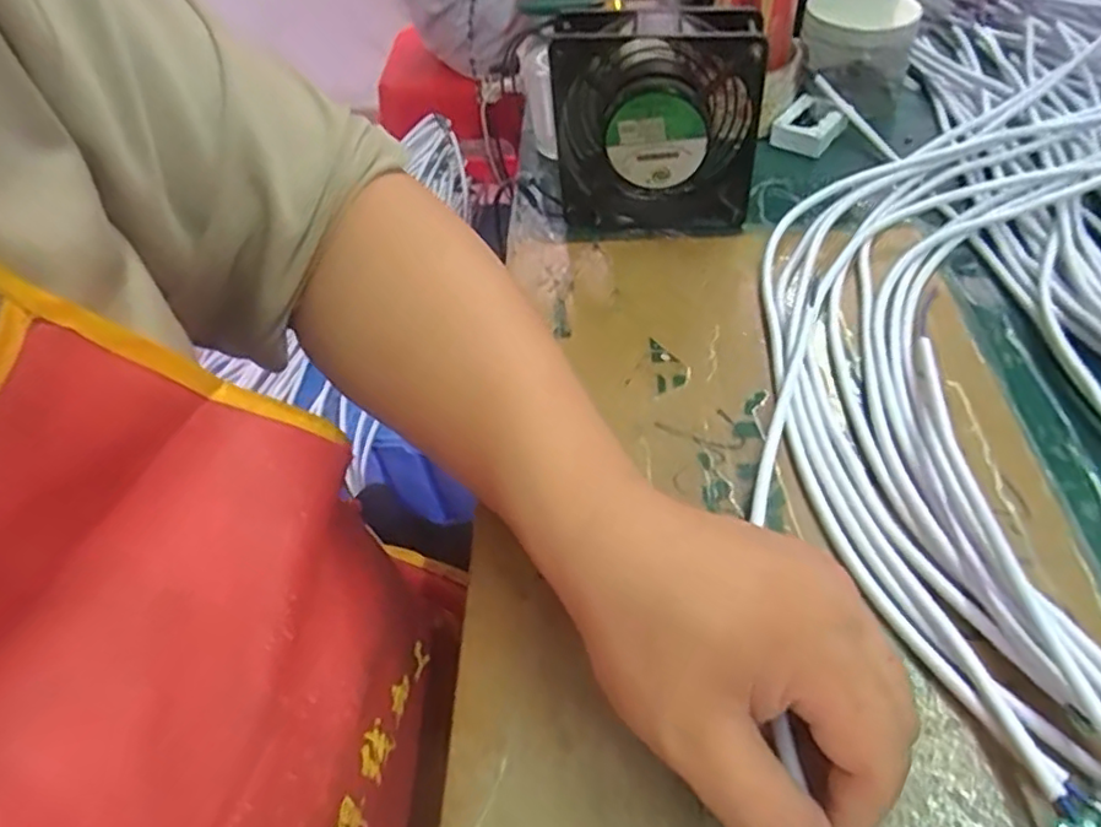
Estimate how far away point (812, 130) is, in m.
0.518
